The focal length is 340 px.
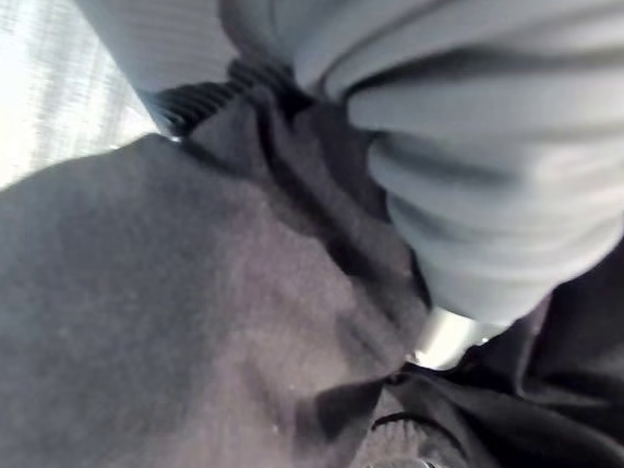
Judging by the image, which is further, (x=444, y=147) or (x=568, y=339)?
(x=568, y=339)

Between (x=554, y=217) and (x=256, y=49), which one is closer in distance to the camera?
(x=554, y=217)

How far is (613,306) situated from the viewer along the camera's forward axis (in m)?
0.106

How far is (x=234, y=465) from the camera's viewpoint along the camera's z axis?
7.5 cm

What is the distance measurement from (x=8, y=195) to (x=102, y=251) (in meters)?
0.028

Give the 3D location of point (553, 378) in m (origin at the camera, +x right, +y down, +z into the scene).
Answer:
(0.071, 0.042, 0.098)

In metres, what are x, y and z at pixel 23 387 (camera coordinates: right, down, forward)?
(-0.052, 0.028, 0.058)

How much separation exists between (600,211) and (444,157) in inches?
1.22

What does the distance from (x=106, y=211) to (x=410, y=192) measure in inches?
2.80

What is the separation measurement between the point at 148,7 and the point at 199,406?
104 mm

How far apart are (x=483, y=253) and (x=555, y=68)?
0.113ft

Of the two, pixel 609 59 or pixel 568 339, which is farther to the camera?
pixel 568 339

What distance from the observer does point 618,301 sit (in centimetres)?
10.6

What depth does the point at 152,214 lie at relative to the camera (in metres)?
0.085

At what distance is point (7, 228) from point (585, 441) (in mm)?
151

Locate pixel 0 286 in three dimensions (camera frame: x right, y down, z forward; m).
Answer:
(-0.064, 0.011, 0.069)

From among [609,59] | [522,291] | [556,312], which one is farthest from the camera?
[556,312]

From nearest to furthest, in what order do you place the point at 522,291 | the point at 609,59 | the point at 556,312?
the point at 609,59, the point at 522,291, the point at 556,312

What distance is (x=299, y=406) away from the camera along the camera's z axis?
0.258 feet

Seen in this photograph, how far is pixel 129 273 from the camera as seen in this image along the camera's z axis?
0.253 ft

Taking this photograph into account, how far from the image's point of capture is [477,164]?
0.062 m

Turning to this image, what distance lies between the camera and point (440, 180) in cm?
6.6

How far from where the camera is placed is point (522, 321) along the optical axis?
99mm
